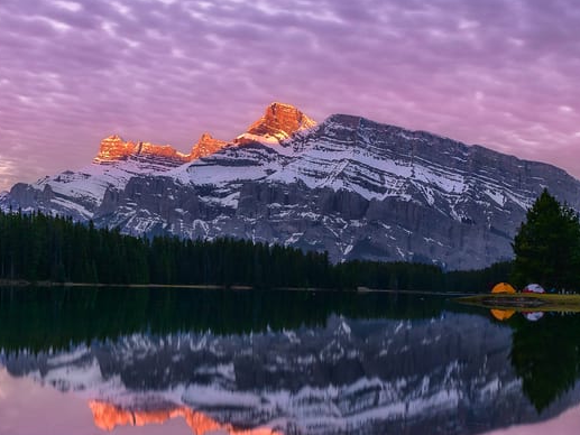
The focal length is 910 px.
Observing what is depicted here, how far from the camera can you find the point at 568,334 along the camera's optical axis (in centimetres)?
6959

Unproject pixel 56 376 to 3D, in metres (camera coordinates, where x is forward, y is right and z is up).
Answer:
(37.24, -9.24, -6.46)

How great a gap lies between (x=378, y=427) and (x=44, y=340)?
33874mm

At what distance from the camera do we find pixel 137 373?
38.8 m

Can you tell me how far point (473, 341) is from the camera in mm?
63444

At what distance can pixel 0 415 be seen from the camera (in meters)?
27.5

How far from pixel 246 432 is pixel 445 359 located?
26424mm

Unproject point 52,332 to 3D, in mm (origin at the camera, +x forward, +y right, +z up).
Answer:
(62873, -15784, -7930)

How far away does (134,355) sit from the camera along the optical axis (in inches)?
1854

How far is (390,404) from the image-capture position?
31383mm

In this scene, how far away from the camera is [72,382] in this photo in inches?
1386

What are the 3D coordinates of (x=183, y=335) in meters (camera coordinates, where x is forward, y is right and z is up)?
(64.05, -7.29, -8.39)

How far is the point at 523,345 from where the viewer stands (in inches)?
2269

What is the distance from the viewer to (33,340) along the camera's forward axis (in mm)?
55445
